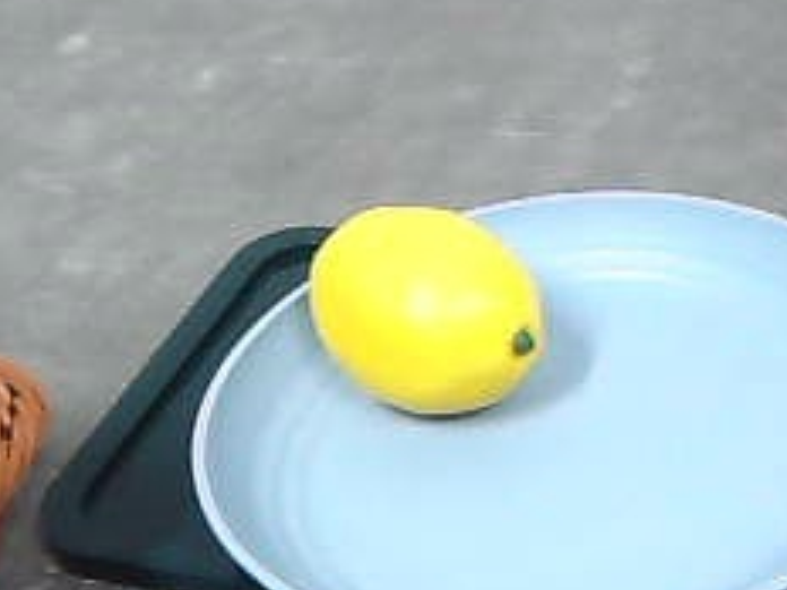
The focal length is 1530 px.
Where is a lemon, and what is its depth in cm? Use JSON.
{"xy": [422, 296], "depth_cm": 40.8}
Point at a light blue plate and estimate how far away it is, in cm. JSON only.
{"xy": [724, 411], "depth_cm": 42.4}
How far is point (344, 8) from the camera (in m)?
0.665
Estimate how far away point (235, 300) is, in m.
0.497
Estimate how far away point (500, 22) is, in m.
0.637
